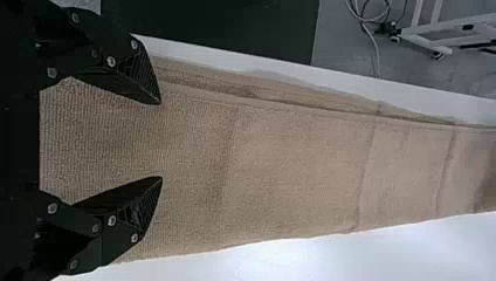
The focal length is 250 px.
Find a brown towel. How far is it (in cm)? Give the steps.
Location: (287, 160)
Endpoints: (258, 79), (278, 238)
Size in the image = √((278 - 258)² + (238 - 79)²) = 160 px
Physical size ≈ 18.1 cm
Depth = focal length × physical size / size in the image = 250 × 18.1 / 160 = 28.3 cm
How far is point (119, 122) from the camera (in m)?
0.20
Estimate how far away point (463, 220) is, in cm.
50.9
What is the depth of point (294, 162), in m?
0.29
